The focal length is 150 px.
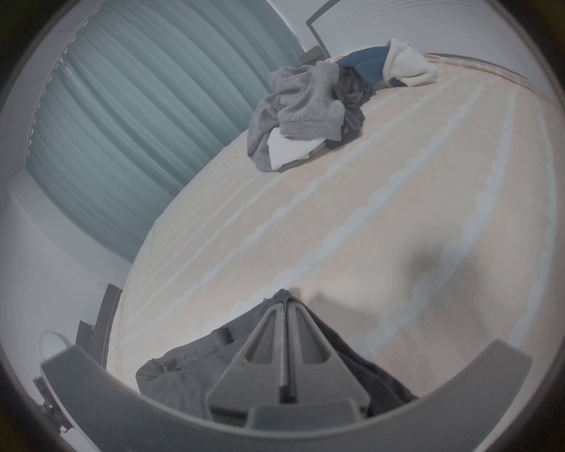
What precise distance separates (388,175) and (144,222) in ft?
7.11

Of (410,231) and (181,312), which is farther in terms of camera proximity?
(181,312)

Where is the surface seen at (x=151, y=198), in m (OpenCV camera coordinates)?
(-1.390, -0.294, 1.303)

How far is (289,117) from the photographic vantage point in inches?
7.06

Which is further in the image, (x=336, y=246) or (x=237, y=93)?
(x=237, y=93)

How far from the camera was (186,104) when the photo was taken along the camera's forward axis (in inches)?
36.16

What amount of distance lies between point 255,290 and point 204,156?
4.842 ft

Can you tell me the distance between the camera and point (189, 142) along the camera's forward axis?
1.12 meters

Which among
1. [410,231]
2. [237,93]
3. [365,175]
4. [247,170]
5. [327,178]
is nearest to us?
[410,231]

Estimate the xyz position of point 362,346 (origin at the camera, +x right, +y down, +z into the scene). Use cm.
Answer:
(4.9, 7.3, 7.2)

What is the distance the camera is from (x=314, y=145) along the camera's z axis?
0.19 meters

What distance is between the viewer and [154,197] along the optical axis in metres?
1.30

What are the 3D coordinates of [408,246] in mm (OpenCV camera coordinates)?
(89, 14, 88)

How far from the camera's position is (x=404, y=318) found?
0.221 ft

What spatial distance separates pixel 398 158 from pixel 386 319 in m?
0.16

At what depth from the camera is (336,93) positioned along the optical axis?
18.8cm

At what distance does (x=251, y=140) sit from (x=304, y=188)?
0.20 metres

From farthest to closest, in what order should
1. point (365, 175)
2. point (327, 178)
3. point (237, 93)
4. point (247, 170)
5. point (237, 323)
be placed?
1. point (237, 93)
2. point (247, 170)
3. point (327, 178)
4. point (365, 175)
5. point (237, 323)

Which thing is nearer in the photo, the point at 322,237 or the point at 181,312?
the point at 322,237

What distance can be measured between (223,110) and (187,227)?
1198 millimetres

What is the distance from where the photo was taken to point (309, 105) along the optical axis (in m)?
0.17

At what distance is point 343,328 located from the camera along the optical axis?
0.277 ft
